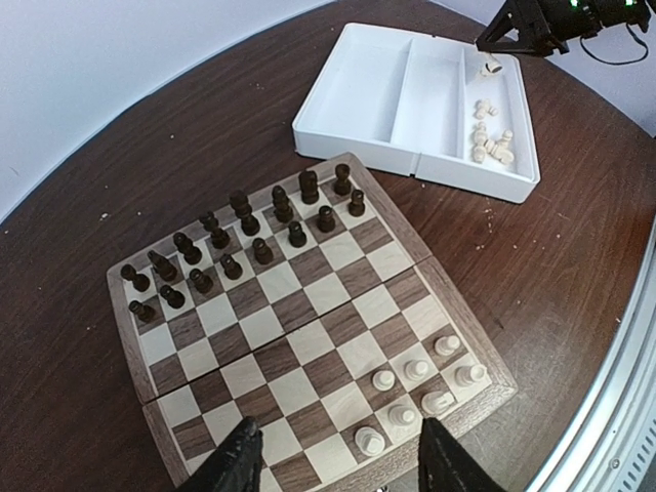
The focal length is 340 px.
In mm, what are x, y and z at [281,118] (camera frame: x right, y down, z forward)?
(-73, -176, 416)

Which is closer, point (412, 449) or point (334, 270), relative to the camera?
point (412, 449)

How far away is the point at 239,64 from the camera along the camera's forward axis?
18.97 inches

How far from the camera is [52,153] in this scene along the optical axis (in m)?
0.404

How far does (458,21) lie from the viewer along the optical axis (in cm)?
55.3

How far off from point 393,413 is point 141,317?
22.7 cm

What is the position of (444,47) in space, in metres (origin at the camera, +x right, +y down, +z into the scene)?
(0.166, -0.324, 0.454)

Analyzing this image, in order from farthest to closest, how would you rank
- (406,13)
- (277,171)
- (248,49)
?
(406,13), (248,49), (277,171)

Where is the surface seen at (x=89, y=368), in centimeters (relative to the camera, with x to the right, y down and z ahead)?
(-25.4, 11.5, 27.8)

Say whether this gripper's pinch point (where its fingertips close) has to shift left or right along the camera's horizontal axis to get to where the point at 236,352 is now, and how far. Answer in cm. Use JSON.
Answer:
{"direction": "left", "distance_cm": 8.4}

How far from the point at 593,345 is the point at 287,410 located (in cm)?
30.6

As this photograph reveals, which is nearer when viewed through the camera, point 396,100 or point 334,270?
point 334,270

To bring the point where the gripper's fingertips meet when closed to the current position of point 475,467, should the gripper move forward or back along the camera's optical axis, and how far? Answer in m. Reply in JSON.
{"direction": "back", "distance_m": 0.029}

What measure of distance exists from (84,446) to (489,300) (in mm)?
427

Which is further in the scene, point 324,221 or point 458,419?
point 324,221

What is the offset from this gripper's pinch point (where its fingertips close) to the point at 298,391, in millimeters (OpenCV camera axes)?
(-31, 51, 159)

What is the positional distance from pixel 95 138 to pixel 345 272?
44.9 cm

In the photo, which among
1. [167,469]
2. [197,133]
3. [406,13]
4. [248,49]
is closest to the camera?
[167,469]

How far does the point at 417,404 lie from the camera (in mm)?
246

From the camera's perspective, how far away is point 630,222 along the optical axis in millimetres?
345

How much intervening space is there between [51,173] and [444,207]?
56.5cm

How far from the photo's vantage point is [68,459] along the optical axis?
0.234m

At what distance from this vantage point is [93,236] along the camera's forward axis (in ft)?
1.137

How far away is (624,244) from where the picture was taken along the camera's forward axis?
331 millimetres

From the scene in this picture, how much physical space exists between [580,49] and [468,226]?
1.609 ft

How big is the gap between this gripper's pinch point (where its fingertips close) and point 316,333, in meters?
0.180

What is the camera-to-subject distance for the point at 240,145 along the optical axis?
0.398 meters
